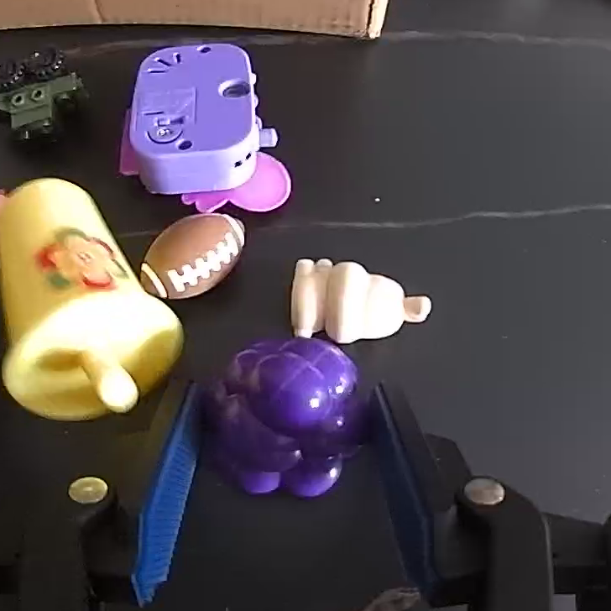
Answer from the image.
**Question:** Would a stick that only spans the distance from the camera to the green car be long enough to touch the purple grape near (286, 422) from the camera?
**Answer:** yes

**Question:** Approaching the green car to sweep it apart from the purple grape near (286, 422): come at it from the right or left, in camera terms?
**Answer:** right

**Question:** If I tell someone to run a cable straight from the camera to one object, which needs less cable, the purple toy near (194, 116) or the purple grape near (286, 422)?
**Answer:** the purple grape

**Question:** If the arm picks up the purple grape near (286, 422) and sets it down on the yellow cup, is its sideways motion in the image leftward?
**Answer:** yes

**Question:** If the yellow cup's image x-coordinate (increasing rightward) were mistakenly reported using the purple toy near (194, 116)'s, would the value be too small or too large?
**Answer:** too large

**Question:** Someone ordered these by distance from the lens, farthest first: the green car, then the yellow cup. Is that correct or wrong?
**Answer:** correct

